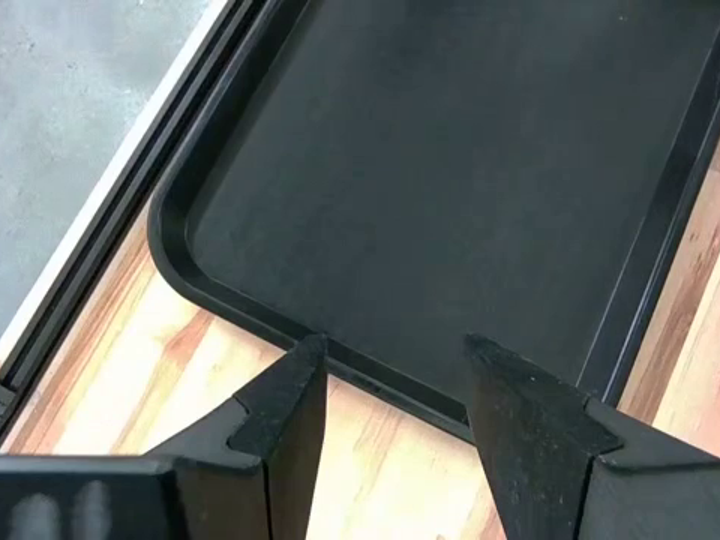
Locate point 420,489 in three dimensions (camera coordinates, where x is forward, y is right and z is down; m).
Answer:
(0.333, 0.042, 0.152)

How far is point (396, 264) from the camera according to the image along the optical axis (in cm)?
36.3

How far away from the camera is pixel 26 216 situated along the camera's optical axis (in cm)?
129.5

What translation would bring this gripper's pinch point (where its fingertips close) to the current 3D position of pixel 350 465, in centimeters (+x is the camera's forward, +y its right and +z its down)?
(22.8, -1.6, 11.7)

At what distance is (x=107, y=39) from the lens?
4.544 ft

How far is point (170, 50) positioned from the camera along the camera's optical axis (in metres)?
1.37

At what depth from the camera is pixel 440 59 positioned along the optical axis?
397 millimetres

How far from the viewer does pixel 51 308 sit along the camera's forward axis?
0.36 metres

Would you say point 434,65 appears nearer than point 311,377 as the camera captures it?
No

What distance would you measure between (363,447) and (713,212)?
0.31 metres

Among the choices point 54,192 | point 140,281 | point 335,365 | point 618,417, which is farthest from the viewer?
point 54,192

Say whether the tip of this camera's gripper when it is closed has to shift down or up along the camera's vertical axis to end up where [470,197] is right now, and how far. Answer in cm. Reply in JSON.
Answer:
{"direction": "up", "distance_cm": 7.5}

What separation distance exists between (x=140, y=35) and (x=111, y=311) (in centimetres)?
131.2

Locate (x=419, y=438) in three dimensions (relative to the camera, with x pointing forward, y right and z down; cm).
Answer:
(33.9, 4.2, 11.8)

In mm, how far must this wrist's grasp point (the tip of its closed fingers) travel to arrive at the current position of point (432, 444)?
254

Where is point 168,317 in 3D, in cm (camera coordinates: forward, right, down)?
(36.4, -14.4, 3.6)

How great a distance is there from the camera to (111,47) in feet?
4.52

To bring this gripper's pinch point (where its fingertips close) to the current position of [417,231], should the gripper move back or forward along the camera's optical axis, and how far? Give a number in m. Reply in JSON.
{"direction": "forward", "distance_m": 0.258}

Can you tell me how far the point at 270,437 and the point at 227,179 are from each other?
0.35 m

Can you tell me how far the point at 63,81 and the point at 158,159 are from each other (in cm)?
128.4

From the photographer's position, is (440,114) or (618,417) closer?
(618,417)

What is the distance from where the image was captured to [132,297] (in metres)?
0.37

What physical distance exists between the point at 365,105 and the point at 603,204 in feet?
0.65

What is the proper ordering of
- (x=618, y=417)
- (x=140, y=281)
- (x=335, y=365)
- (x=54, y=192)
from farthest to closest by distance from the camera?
(x=54, y=192)
(x=140, y=281)
(x=335, y=365)
(x=618, y=417)

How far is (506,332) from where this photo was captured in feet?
1.15

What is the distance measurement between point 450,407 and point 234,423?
287mm
